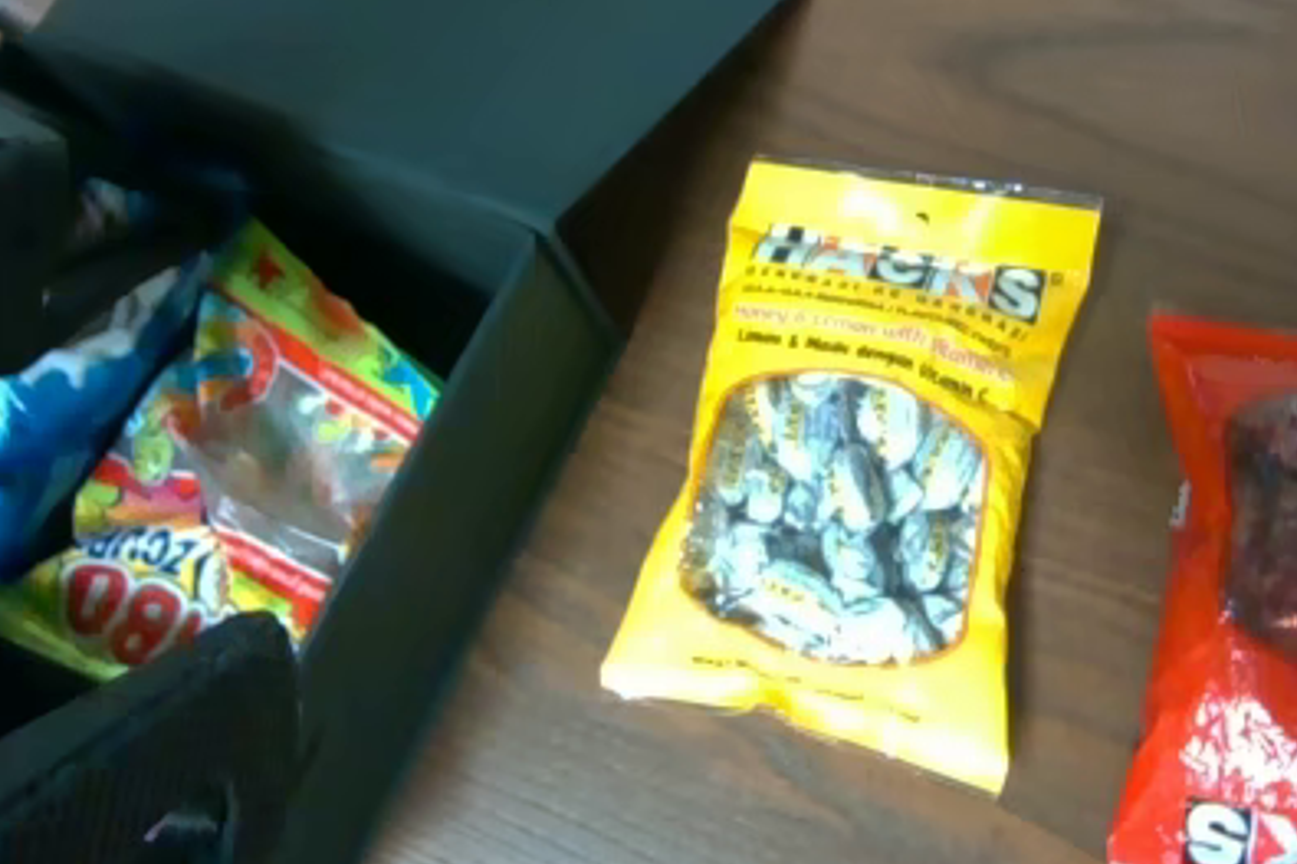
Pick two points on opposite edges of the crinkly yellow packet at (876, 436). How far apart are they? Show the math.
Actual size ≈ 16.8 cm
Edges: (802, 728), (943, 177)
Apparent size = √((943 − 802)² + (728 − 177)²) = 569 px
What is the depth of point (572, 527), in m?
0.327
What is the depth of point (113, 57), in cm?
31.4
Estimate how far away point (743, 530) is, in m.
0.295
